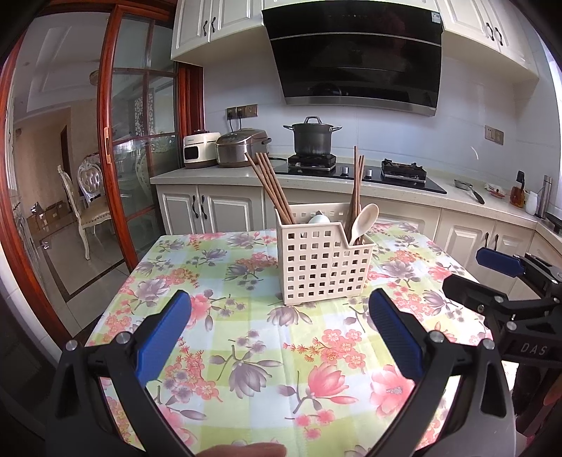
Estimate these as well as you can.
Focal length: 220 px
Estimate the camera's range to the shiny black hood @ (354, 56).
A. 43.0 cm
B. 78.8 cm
B
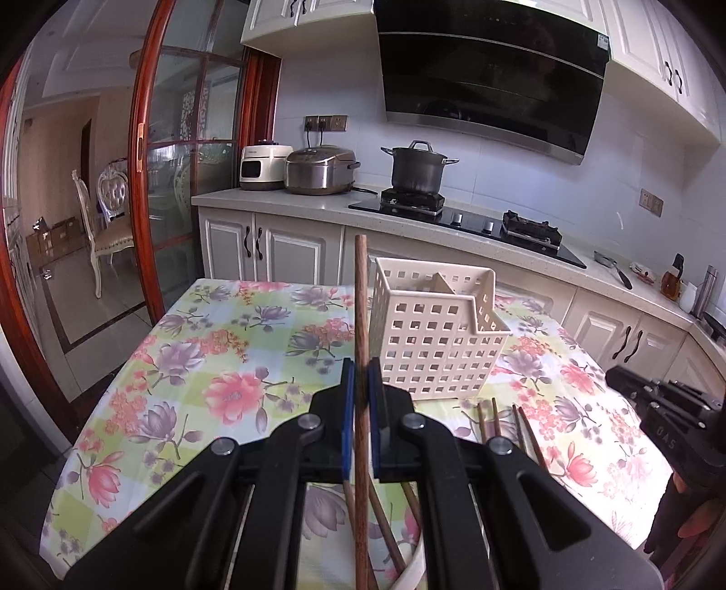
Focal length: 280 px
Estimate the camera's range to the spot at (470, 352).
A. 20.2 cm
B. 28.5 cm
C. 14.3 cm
B
